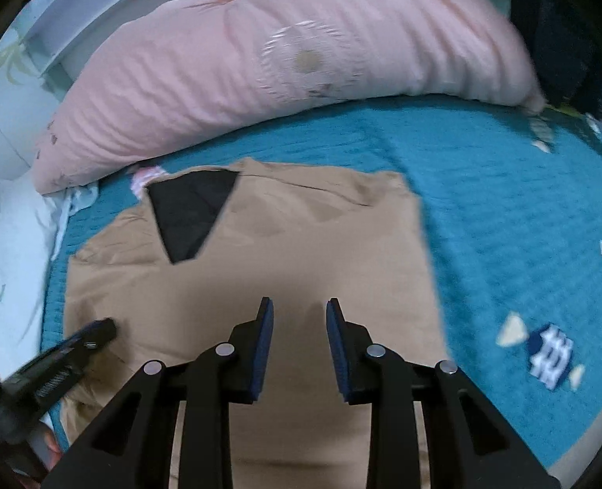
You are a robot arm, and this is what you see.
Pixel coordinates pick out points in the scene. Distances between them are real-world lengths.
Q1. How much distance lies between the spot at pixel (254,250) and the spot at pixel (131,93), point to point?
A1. 27.9 centimetres.

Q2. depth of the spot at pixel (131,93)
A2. 21.7 centimetres.

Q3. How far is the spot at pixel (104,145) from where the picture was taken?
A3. 25.4 centimetres.

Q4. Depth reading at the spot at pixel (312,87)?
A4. 25.4 centimetres.

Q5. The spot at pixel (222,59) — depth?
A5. 21.7 centimetres.

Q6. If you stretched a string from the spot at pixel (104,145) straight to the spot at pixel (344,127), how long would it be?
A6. 36.4 centimetres.

